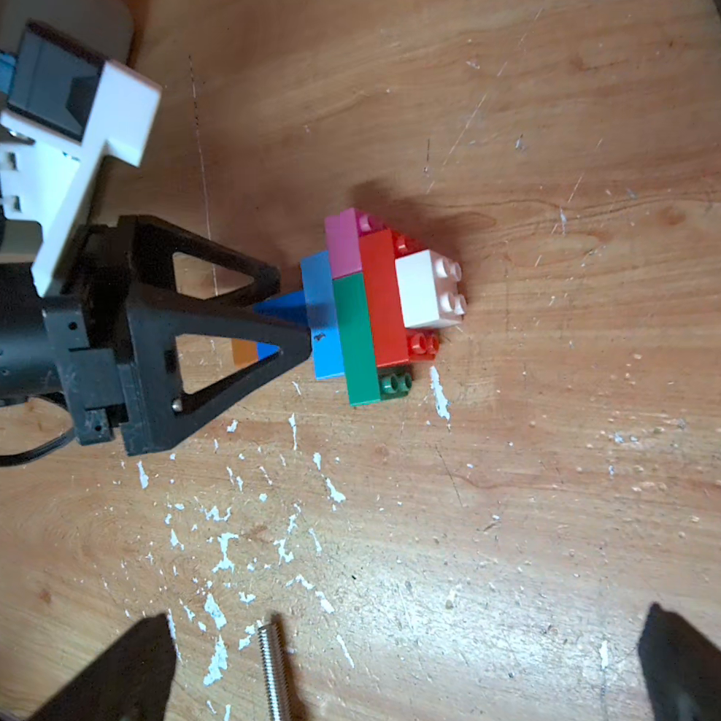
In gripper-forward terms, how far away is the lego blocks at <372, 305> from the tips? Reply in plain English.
The fingertips would draw level with the lego blocks at <372, 305> after a forward move of 17 cm.
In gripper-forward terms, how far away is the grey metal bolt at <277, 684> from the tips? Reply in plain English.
The fingertips would draw level with the grey metal bolt at <277, 684> after a forward move of 13 cm.
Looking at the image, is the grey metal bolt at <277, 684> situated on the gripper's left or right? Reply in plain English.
To reach the grey metal bolt at <277, 684>, the hand has to go left.
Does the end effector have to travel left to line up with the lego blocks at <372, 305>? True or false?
True.
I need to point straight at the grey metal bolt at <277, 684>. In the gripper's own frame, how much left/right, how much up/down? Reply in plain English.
To center the grey metal bolt at <277, 684> on the tool axis, the gripper moves 8 cm to the left and 22 cm down.
